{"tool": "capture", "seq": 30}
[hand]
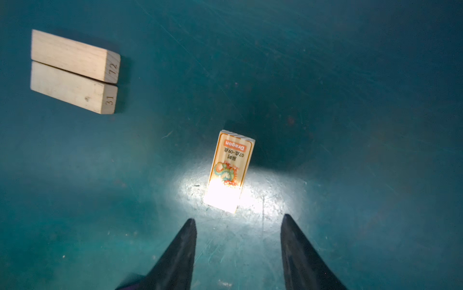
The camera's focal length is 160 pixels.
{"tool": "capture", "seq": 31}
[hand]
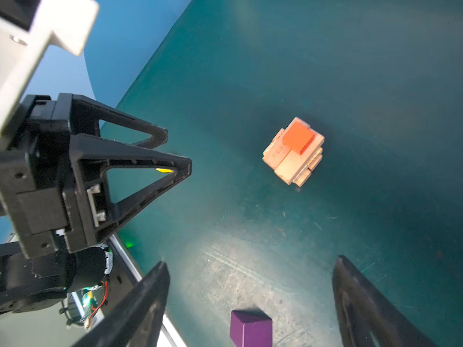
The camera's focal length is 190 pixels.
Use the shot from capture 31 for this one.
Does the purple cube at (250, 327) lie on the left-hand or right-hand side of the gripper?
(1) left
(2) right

2

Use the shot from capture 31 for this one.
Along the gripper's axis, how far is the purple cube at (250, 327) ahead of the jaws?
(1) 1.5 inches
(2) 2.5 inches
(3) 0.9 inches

2

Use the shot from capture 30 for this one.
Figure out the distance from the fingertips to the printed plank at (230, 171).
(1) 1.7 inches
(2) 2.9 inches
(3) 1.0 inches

1

